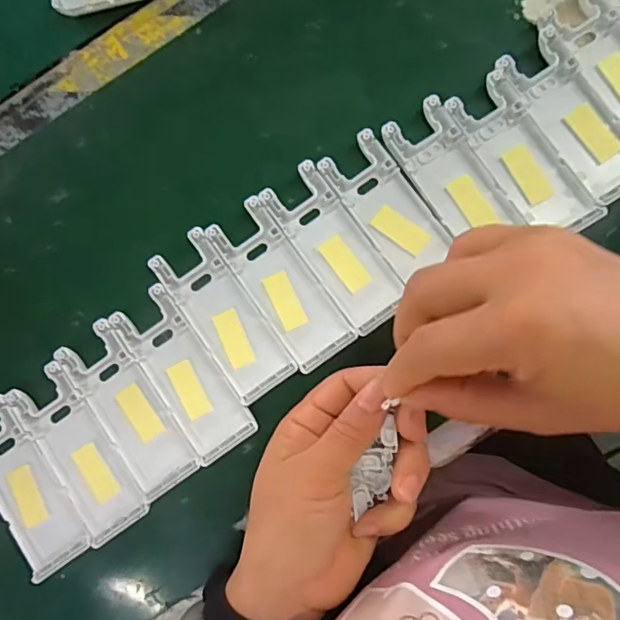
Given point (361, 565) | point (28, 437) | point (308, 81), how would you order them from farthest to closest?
point (308, 81), point (28, 437), point (361, 565)

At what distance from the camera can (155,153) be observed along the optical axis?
326 mm

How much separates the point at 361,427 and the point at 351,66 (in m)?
0.23

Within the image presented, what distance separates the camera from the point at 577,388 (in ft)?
0.58

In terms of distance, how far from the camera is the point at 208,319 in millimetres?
307

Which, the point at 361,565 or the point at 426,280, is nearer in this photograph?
the point at 426,280

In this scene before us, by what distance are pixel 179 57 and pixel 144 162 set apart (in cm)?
7.4

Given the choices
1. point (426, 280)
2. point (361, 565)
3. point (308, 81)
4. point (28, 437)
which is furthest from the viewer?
point (308, 81)

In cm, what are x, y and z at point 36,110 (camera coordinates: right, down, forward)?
(-18.4, -13.3, 33.8)

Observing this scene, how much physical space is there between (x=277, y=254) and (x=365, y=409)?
11.3 centimetres

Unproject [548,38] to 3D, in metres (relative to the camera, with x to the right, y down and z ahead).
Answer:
(0.140, -0.159, 0.311)

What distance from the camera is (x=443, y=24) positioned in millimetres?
329

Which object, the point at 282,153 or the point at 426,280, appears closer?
the point at 426,280

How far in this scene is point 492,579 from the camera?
208 millimetres

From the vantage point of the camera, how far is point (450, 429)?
29.7 centimetres

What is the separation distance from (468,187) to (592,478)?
33.9 centimetres

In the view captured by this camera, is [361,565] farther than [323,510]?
Yes

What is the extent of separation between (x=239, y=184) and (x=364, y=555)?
8.85 inches

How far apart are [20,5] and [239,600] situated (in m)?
0.40

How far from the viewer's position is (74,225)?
0.33 m

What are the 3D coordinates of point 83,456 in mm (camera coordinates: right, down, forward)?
(-137, 89, 301)

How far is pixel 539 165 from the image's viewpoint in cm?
30.9

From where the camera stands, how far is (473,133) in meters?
0.32
